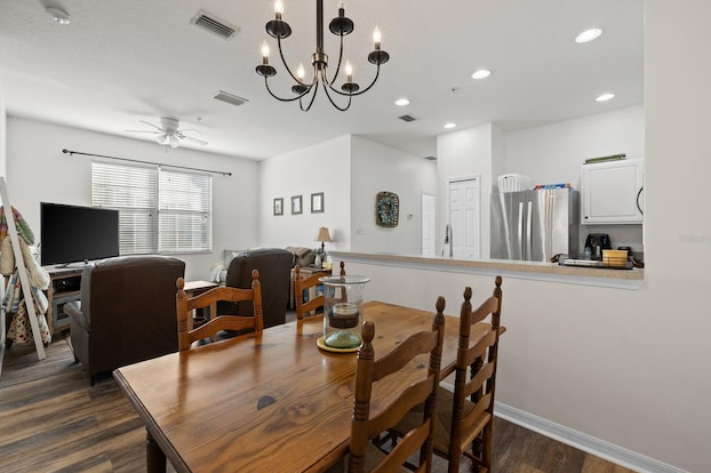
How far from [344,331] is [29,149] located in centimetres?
571

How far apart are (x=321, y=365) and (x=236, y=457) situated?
1.77 ft

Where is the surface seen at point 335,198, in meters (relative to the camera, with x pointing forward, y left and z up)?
(5.41, 0.34, 0.65)

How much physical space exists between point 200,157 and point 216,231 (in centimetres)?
148

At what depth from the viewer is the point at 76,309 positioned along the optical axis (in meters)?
2.76

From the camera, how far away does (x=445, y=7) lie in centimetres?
219

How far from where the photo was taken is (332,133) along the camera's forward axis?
5085mm

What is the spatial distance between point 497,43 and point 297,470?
10.2ft

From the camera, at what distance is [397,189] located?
6.03 meters

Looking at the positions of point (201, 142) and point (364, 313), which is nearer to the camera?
point (364, 313)

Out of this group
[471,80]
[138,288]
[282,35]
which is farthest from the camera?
[471,80]

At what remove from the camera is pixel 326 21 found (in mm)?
2390

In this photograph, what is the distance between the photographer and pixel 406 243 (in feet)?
20.4

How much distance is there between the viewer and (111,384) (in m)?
2.61

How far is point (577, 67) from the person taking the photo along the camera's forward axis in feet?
9.83

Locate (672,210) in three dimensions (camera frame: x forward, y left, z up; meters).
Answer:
(1.63, -1.62, 0.13)

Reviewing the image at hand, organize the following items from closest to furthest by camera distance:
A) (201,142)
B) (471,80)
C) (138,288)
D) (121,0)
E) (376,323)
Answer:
(376,323)
(121,0)
(138,288)
(471,80)
(201,142)

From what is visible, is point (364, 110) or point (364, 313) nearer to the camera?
point (364, 313)

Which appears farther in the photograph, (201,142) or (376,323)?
(201,142)

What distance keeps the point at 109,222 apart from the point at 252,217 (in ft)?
8.99

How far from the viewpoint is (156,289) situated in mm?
2661

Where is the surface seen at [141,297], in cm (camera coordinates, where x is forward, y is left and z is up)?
(261, 177, -51)

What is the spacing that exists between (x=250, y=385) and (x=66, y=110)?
5.01 meters
